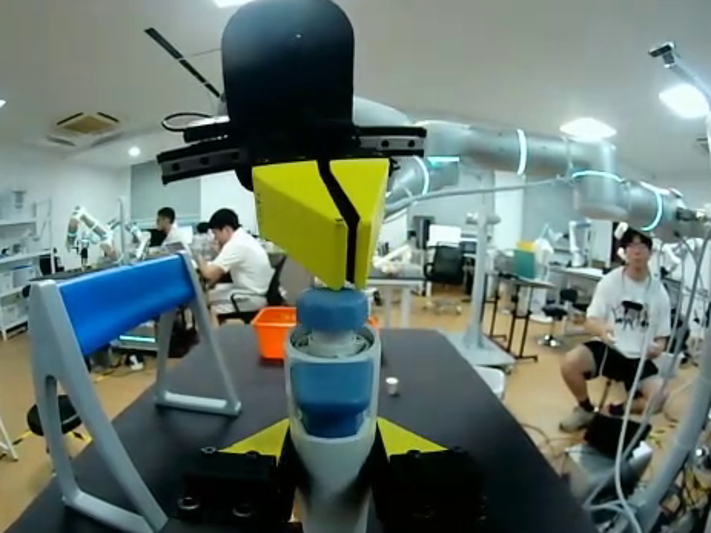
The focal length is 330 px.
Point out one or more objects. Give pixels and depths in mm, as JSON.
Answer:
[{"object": "pipette", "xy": [332, 377], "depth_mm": 82}]

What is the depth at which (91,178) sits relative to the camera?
4.214 meters

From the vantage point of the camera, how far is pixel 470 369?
697mm

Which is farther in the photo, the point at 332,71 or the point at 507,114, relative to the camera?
the point at 507,114

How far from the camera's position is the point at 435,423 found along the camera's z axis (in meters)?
0.484

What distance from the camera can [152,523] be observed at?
0.190m

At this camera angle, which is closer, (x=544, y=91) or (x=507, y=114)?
(x=544, y=91)

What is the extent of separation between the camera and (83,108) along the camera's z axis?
236.6 cm

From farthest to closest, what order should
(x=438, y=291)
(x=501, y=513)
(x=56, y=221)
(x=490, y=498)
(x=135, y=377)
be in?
1. (x=438, y=291)
2. (x=56, y=221)
3. (x=135, y=377)
4. (x=490, y=498)
5. (x=501, y=513)

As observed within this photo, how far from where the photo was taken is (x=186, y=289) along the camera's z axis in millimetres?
431

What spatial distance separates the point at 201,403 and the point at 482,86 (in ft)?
12.030

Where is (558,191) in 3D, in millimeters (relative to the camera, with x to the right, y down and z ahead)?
(4234, -1663, 5757)

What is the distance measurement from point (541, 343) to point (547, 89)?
2728 mm

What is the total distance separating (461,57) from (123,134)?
13.945ft

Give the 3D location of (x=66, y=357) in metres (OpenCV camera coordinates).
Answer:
(-0.225, 0.064, 0.173)

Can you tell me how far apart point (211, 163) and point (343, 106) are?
2.83 inches

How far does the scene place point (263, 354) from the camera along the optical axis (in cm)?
72.6

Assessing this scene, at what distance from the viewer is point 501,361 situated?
237.4cm
